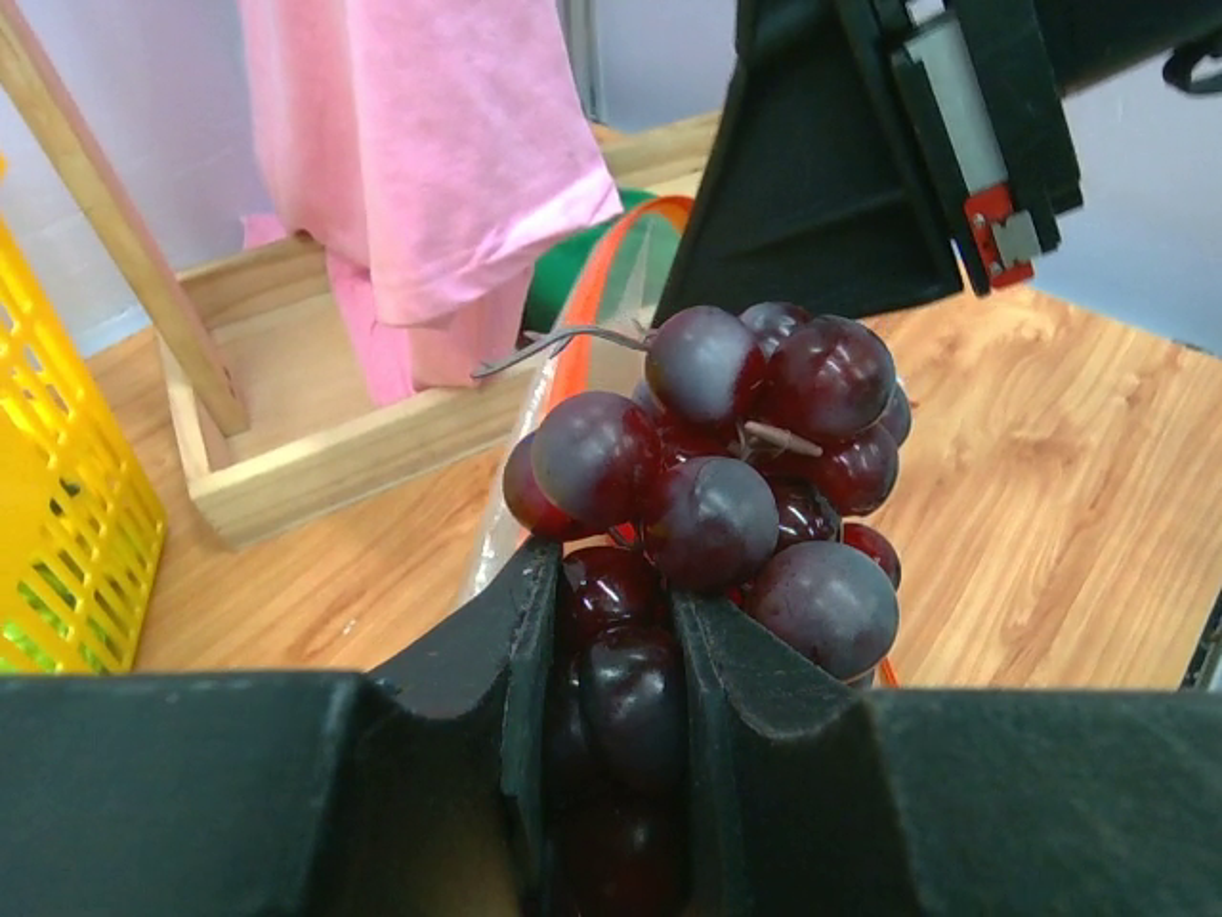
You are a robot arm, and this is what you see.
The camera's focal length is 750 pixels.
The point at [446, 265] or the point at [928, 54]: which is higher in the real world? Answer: the point at [928, 54]
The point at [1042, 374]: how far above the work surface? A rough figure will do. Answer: 0 inches
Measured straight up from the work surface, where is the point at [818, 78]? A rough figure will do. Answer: 12 inches
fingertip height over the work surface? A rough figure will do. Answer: 9 inches
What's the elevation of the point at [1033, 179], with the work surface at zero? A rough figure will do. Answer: 12 inches
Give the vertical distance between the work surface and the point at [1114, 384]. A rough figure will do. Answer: 0 inches
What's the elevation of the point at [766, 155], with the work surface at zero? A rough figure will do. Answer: 11 inches
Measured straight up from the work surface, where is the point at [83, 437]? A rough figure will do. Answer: 4 inches
